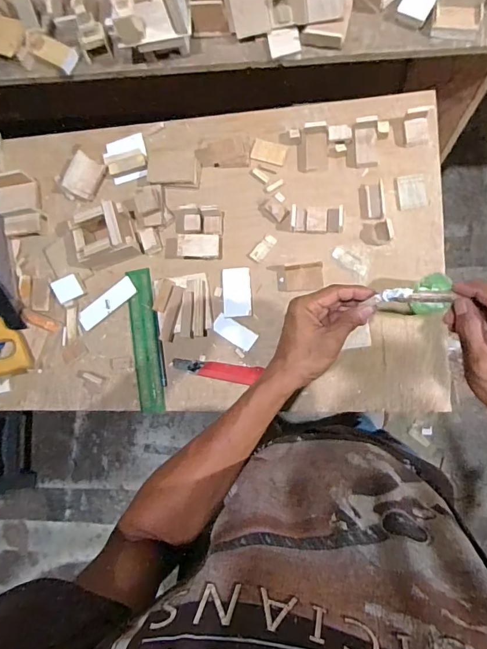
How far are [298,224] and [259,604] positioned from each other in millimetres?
573

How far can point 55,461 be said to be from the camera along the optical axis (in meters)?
1.545

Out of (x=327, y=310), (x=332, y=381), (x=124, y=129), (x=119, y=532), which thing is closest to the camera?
(x=119, y=532)

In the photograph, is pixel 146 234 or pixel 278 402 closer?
pixel 278 402

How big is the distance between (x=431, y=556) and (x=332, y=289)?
0.262 m

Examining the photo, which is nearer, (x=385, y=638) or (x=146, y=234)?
(x=385, y=638)

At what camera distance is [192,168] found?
74.6 cm

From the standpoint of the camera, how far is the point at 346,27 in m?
0.709

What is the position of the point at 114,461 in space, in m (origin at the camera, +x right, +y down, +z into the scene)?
(-0.483, 0.513, 1.535)

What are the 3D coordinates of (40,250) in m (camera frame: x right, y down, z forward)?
(-0.381, -0.138, 0.778)

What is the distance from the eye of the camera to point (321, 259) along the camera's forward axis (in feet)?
2.277

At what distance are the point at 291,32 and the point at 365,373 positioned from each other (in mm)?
593

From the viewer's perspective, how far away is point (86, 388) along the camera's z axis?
73.9 centimetres

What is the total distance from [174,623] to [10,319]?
639 mm

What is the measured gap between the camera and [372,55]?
28.30 inches

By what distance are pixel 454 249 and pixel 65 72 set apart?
4.324 feet

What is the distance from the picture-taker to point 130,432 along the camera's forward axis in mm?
1541

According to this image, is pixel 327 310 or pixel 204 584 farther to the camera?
pixel 327 310

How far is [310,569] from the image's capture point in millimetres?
282

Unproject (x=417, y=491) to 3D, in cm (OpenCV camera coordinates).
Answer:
(16.9, 16.2, 39.5)

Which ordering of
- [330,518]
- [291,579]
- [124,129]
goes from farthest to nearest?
[124,129] > [330,518] > [291,579]

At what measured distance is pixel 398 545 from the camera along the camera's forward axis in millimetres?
316

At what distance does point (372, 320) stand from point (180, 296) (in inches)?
12.81
